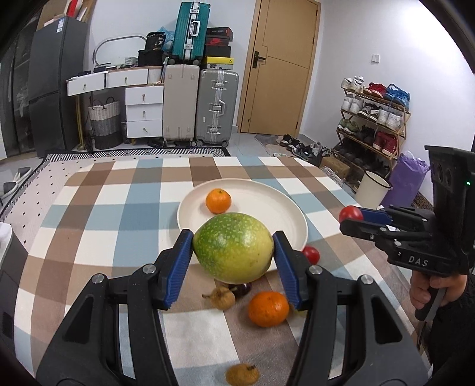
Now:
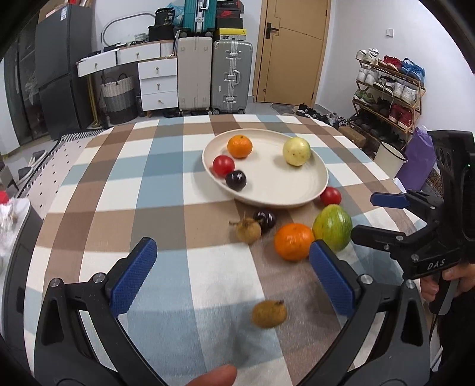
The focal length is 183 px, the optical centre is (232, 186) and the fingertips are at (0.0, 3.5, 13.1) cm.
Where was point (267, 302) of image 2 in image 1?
[240, 365]
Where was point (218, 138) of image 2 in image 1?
[196, 190]
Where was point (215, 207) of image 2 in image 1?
[190, 270]
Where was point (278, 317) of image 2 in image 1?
[249, 381]
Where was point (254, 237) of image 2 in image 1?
[228, 306]
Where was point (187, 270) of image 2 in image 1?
[163, 332]
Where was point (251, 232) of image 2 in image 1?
[224, 302]
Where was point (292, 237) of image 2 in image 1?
[266, 309]
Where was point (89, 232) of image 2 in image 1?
[69, 285]
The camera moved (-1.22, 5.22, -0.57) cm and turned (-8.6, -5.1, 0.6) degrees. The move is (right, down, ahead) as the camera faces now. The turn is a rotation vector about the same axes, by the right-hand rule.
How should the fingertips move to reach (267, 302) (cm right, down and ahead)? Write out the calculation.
Match in image 1: (240, 365)
Lens distortion: too large to triangulate
Estimated depth ~ 14.5 cm
Right of the camera ~ 3.3 cm
Down from the camera ~ 10.9 cm
From the fingertips = (right, down, depth) - fingertips = (3.3, 10.9, 14.5) - (0.0, 3.5, 13.1) = (3.3, 7.4, 1.4) cm
Would closing now pinch that exact spot? no
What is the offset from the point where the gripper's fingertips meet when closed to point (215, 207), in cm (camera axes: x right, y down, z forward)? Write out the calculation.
Match in image 1: (190, 270)
Lens distortion: too large to triangulate
Estimated depth ~ 26.2 cm
Right of the camera = (x - centre x) * depth / focal length = (215 - 232) * 26.2 / 183 = -2.4 cm
Down from the camera = (y - centre y) * depth / focal length = (207 - 186) * 26.2 / 183 = 3.0 cm
From the fingertips = (right, down, depth) - fingertips = (-2.4, 3.0, 26.2) - (0.0, 3.5, 13.1) = (-2.4, -0.5, 13.1) cm
Would closing now pinch that exact spot? no
